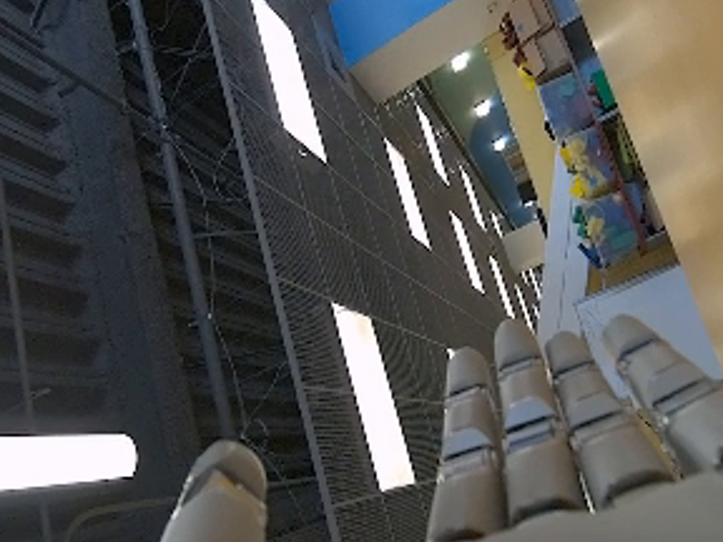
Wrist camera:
Q1. Depth of pixel (136, 151) from the viewer in centimetres? Digits only.
A1. 371

Q2. Work out how far pixel (114, 169) is from pixel (264, 159). (in centimetres) Digits only.
A2. 85

Q3. Estimate depth: pixel (264, 159). (in centimetres) Digits only.
A3. 346

Q4. What's the depth to pixel (603, 181) in centimetres? Digits only.
A4. 465

Q5. From the camera's point of view, how much farther is pixel (372, 41) than pixel (129, 154) in centimetres? Digits only.
A5. 202

Q6. From where this photo was taken, how far away is pixel (259, 194) in centimetres? Digits only.
A6. 326

Q7. Tell me the distance from the viewpoint to pixel (114, 169). (in centimetres) Digits only.
A7. 341

